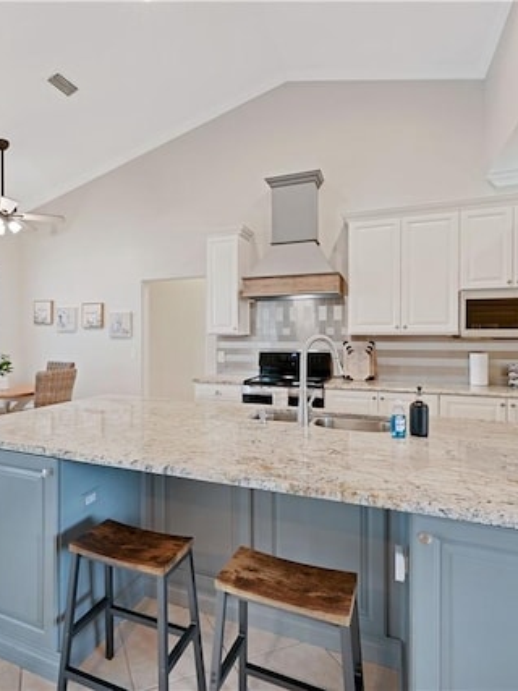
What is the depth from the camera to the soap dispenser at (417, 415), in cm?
178.9
